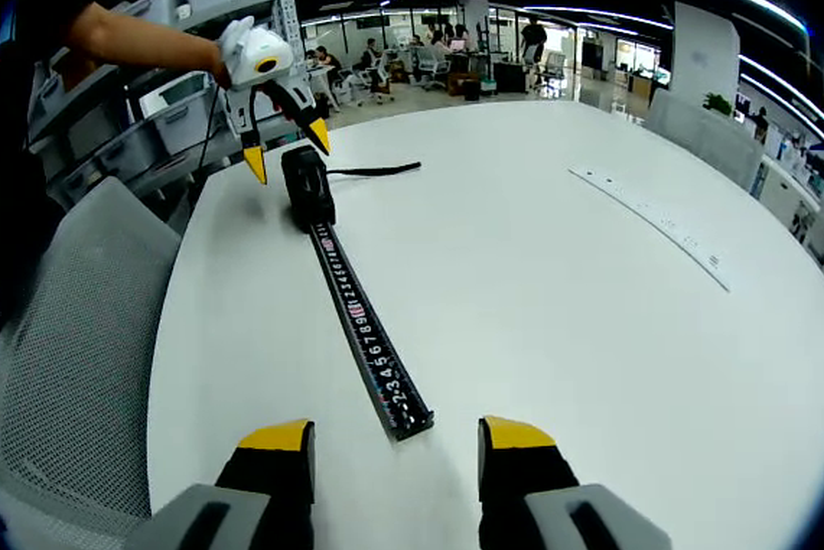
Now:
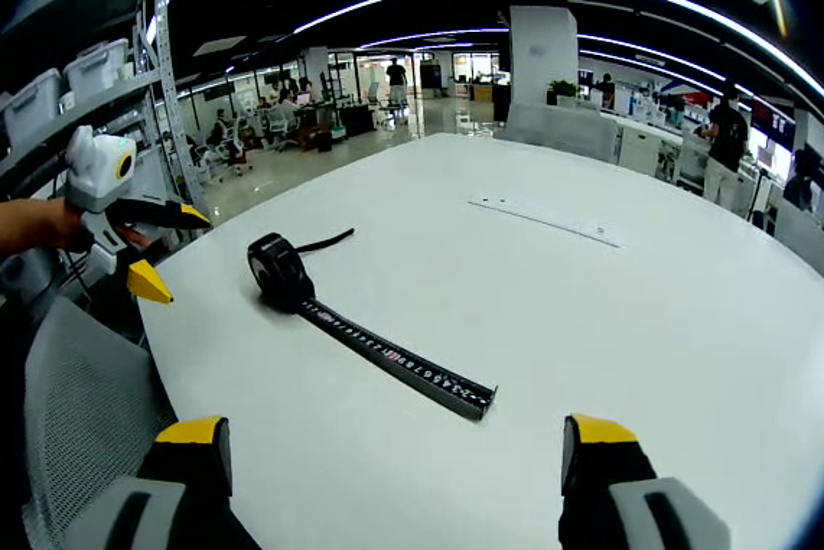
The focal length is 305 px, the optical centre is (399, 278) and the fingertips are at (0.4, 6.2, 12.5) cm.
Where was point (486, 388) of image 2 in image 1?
[424, 406]
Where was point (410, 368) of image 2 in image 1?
[361, 334]
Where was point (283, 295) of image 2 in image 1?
[300, 211]
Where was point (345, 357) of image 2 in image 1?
[318, 293]
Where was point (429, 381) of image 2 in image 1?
[368, 361]
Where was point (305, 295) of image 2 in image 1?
[322, 217]
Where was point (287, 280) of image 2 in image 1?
[306, 197]
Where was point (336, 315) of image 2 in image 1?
[339, 246]
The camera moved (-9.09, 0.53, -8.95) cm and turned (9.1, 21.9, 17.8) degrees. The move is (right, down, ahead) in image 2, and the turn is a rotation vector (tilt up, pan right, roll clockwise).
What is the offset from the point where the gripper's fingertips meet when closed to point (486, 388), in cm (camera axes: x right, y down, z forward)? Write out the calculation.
In image 1: (424, 406)
Lens distortion: small
Without the rotation = (424, 406) rotated by (-9.1, -21.9, -17.8) degrees = (355, 474)
Shift in x = 355 - 486 = -131 px
Pixels from centre = 355 - 399 = -44 px
Depth = (focal length × move right - pixels from centre × move ahead) / shift = (305 × (-9.09) - (-44) × (-8.95)) / (-131) = (-2772.45 - 393.8) / (-131) = -3166.25 / (-131) = 24.2 cm
Right of the camera ≈ 7.5 cm
Down from the camera ≈ 9.4 cm
From the fingertips = (right, down, depth) - fingertips = (7.5, 9.4, 24.2) - (0.4, 6.2, 12.5) = (7.1, 3.2, 11.7) cm
Between the fingers? no
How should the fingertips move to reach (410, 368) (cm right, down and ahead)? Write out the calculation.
In image 1: (361, 334)
Lens distortion: small
Without the rotation = (361, 334) rotated by (-9.1, -21.9, -17.8) degrees = (259, 427)
Shift in x = 259 - 410 = -151 px
Pixels from centre = 259 - 399 = -140 px
Depth = (focal length × move right - pixels from centre × move ahead) / shift = (305 × (-9.09) - (-140) × (-8.95)) / (-151) = (-2772.45 - 1253) / (-151) = -4025.45 / (-151) = 26.7 cm
Right of the camera ≈ 1.0 cm
Down from the camera ≈ 8.2 cm
From the fingertips = (right, down, depth) - fingertips = (1.0, 8.2, 26.7) - (0.4, 6.2, 12.5) = (0.6, 2.0, 14.2) cm
Between the fingers? no
